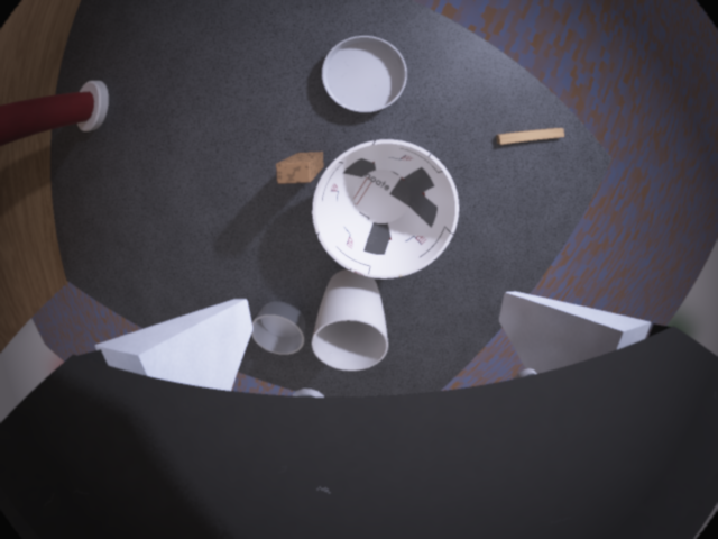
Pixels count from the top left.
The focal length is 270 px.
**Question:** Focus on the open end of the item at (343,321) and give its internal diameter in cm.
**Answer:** 8.8

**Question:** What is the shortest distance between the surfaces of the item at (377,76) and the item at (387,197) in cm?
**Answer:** 5.3

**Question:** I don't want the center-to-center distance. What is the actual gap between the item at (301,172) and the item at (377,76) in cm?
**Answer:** 6.1

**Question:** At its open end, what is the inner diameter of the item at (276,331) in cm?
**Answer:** 8.5

